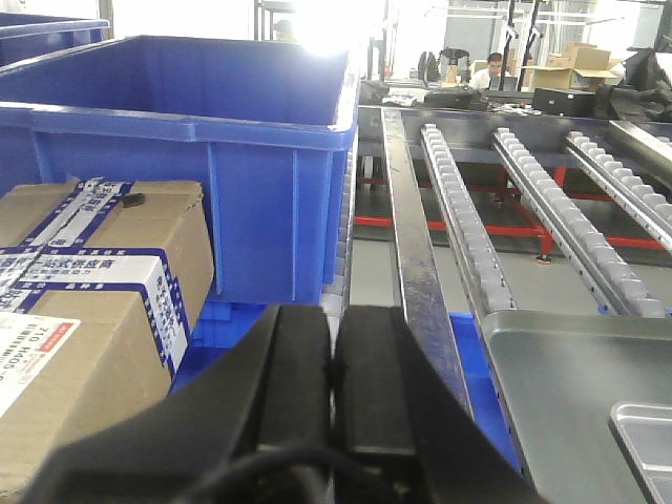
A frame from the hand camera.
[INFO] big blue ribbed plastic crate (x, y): x=210, y=137
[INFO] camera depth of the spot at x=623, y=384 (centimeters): 40.8
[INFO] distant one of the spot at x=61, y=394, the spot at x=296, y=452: spot at x=61, y=394
